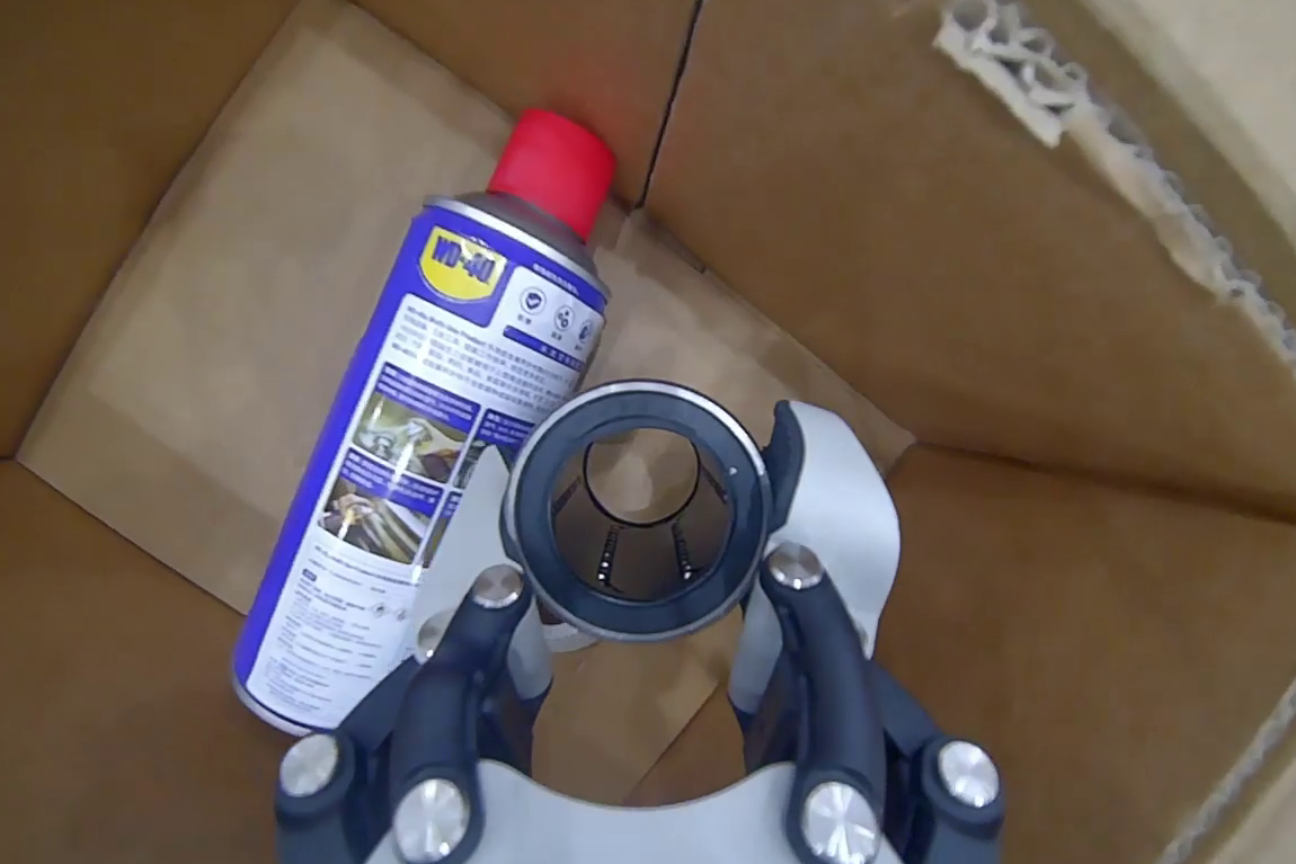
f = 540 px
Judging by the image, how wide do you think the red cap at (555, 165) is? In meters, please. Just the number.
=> 0.032
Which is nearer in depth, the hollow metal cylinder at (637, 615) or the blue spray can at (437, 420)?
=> hollow metal cylinder
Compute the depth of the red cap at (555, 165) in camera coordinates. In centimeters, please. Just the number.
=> 15.3
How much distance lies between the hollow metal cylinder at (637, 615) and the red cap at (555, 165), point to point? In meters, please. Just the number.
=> 0.126
